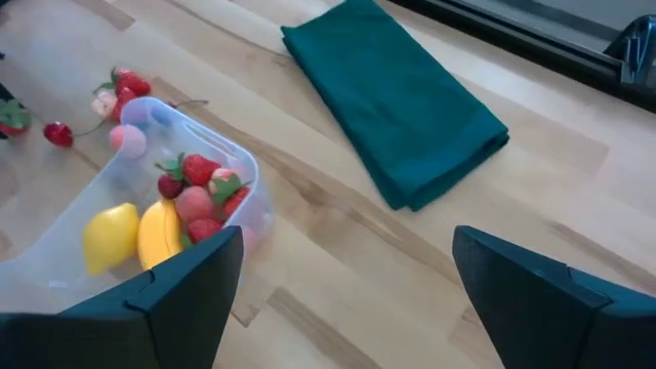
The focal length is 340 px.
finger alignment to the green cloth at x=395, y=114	Right: 0.054 meters and up: 0.006 meters.
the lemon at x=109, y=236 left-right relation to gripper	Left.
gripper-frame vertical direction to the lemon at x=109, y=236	Down.
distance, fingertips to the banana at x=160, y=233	0.218 meters.
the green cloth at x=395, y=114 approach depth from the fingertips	0.226 meters.
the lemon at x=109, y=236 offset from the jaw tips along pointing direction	0.142 meters.
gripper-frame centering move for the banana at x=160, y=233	Left: 0.146 meters and down: 0.076 meters.
